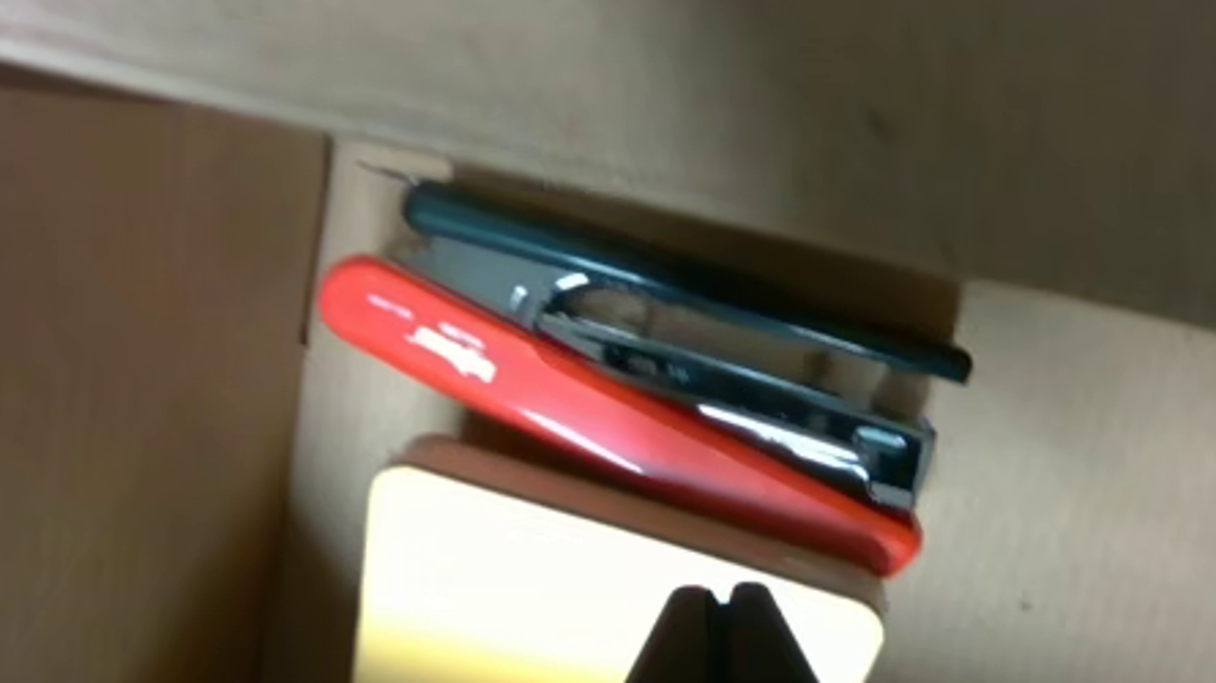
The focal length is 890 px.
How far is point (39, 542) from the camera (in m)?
0.11
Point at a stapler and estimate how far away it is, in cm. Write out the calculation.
Position in the image: (512, 310)
Edges: (339, 265), (927, 463)
Span in pixels = √((927 − 339)² + (463 − 265)²) = 620 px
Real span ≈ 9.8 cm
Distance from the camera = focal length × real span ÷ span in pixels = 890 × 9.8 ÷ 620 = 14.1 cm
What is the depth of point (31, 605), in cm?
11.1
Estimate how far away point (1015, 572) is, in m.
0.16
